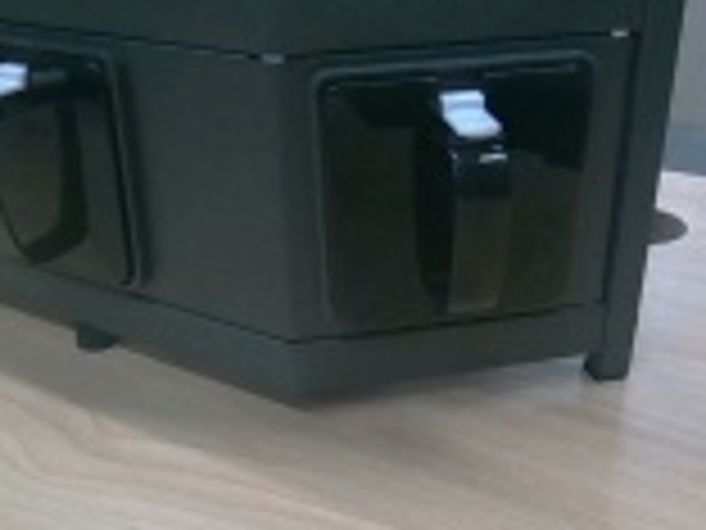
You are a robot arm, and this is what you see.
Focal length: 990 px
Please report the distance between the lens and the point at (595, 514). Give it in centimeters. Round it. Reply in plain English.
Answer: 27 centimetres.
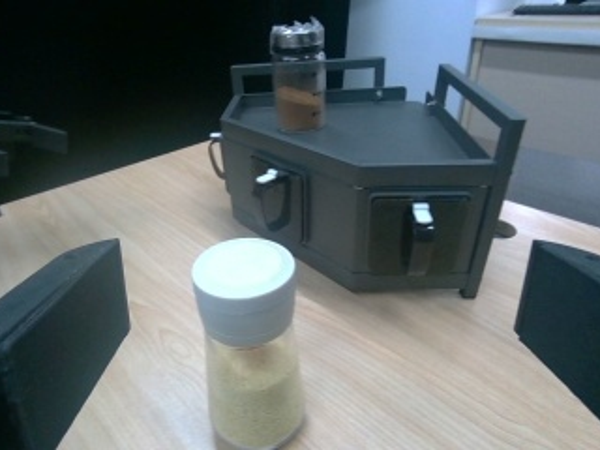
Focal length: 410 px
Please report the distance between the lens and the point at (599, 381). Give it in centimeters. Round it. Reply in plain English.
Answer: 7 centimetres.
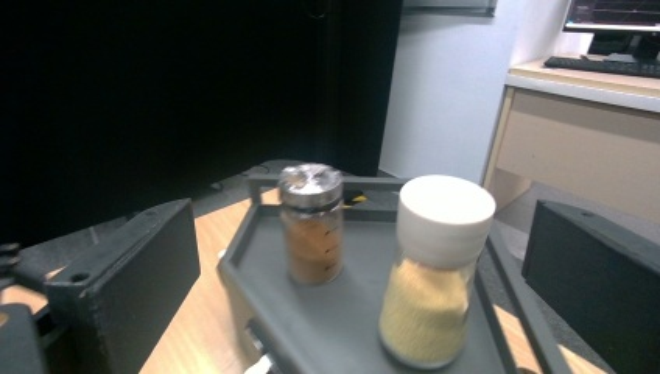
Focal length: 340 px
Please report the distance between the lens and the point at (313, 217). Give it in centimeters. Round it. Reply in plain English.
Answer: 29 centimetres.
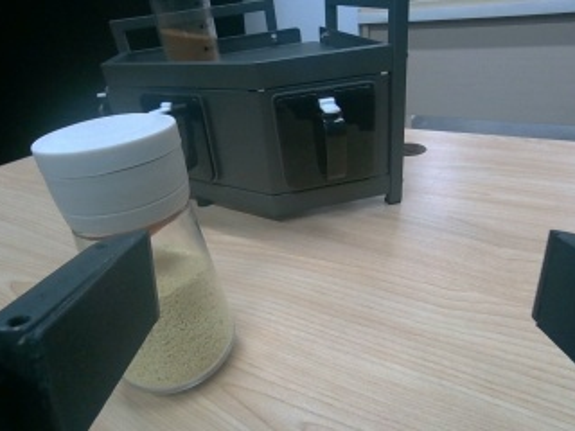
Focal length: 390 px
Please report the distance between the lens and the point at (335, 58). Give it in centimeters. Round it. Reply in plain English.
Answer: 29 centimetres.
